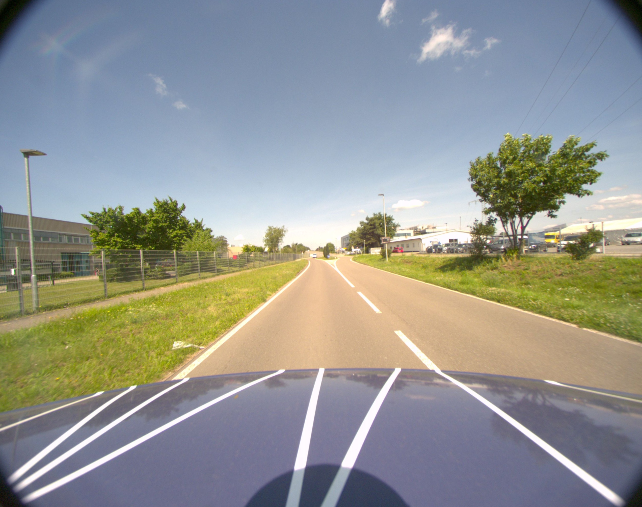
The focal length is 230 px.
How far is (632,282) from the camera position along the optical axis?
656 centimetres

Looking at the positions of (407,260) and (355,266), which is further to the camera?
(355,266)

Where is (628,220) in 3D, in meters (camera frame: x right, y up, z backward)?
(46.65, 5.40, -34.29)

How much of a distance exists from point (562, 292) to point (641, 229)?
136ft

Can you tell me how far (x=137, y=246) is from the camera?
68.8ft

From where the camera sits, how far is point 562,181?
31.5 feet

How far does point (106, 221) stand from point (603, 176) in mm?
32600

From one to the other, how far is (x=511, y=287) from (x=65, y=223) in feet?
205

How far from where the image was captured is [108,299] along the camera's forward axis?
366 inches

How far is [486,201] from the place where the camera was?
12.0 meters

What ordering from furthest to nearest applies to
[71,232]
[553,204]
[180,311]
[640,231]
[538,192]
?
[71,232] → [640,231] → [538,192] → [553,204] → [180,311]

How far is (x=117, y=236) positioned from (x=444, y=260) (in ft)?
93.0

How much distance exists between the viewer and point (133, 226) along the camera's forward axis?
2036cm

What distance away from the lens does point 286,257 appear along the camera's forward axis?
5081cm

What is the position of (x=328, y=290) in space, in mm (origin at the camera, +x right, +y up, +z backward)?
(258, -1573, -10226)

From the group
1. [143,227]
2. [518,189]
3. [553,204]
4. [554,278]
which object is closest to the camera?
[554,278]

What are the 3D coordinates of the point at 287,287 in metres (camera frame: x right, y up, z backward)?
(-1.80, -1.62, -11.73)

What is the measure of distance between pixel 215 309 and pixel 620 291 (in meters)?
12.1

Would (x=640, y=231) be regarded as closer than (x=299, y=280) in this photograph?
No

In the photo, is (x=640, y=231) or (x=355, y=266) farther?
(x=640, y=231)

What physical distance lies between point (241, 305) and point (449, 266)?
46.8ft

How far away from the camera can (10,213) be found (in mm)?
32751

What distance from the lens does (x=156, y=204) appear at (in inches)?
929
